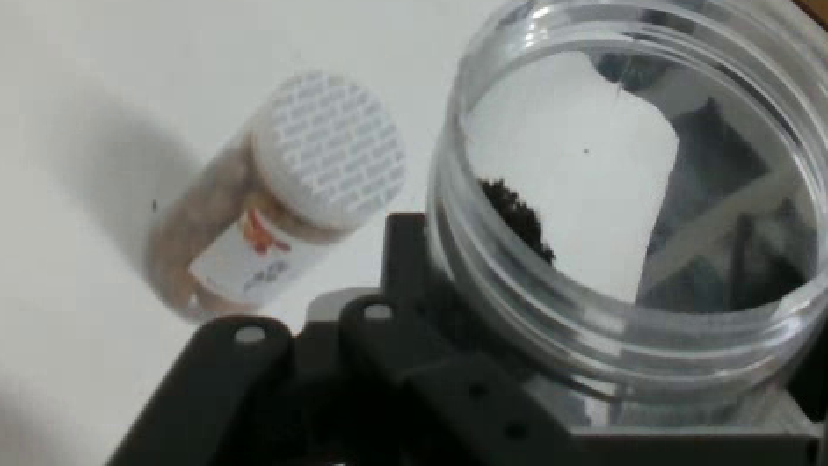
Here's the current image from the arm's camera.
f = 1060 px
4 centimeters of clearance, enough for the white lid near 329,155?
Nope
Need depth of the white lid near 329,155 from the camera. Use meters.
0.417 meters
